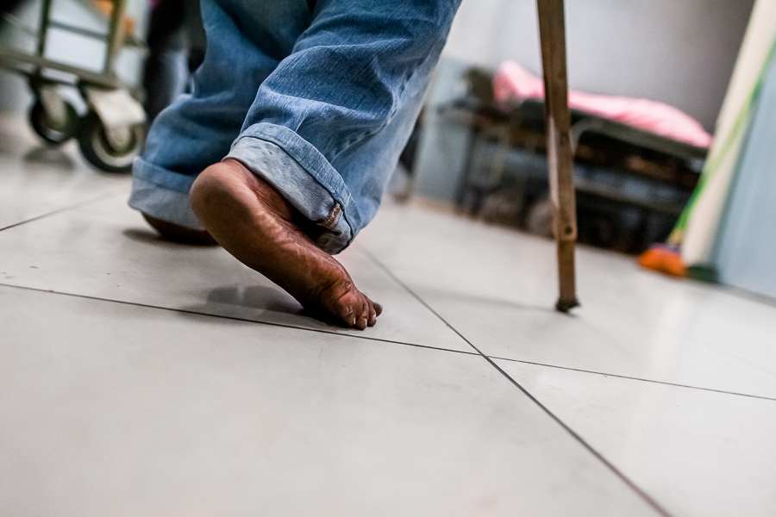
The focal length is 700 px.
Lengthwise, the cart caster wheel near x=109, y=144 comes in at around 0.15 m.
